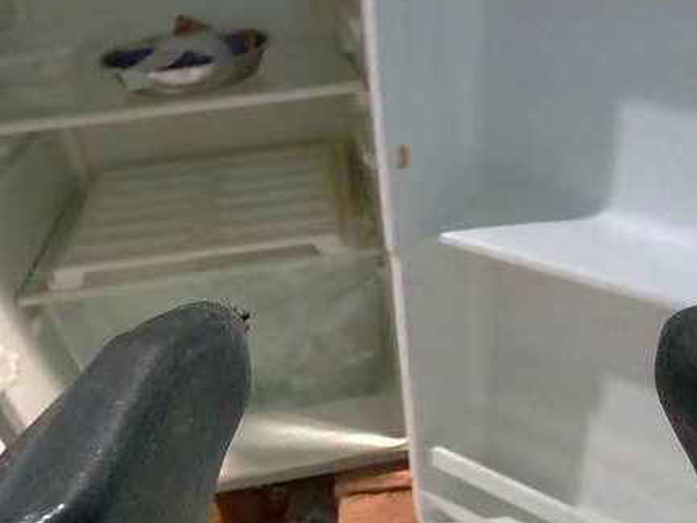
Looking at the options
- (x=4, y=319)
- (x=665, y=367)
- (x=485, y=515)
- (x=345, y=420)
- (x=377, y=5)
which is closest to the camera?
(x=665, y=367)

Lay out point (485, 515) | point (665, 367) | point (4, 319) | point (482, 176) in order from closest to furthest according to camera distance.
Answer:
point (665, 367)
point (482, 176)
point (485, 515)
point (4, 319)

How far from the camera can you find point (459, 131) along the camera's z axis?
1.293 feet

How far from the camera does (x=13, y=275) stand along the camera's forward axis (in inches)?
26.95

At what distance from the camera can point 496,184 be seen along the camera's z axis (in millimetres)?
418

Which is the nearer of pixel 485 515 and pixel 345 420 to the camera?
pixel 485 515

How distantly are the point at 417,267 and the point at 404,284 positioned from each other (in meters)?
0.01

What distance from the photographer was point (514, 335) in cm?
45.9

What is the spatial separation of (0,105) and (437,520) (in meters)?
0.55

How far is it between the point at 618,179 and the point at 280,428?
54.6 centimetres

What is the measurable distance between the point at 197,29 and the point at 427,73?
40.7 cm

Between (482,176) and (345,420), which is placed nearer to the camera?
(482,176)

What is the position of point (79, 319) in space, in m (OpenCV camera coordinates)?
(-0.279, 0.062, 0.708)

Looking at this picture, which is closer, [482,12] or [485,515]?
[482,12]

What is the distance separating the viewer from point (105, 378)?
0.237 feet

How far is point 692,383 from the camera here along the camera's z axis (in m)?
0.09

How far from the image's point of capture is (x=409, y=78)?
0.37 metres

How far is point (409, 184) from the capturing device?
398 millimetres

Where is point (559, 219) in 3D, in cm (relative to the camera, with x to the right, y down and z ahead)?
(13.3, -2.7, 40.3)

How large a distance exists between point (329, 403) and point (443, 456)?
311 mm

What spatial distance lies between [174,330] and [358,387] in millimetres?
754

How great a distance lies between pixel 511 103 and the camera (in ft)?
1.29

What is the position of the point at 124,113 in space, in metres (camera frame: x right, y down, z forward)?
(-0.192, -0.127, 0.592)
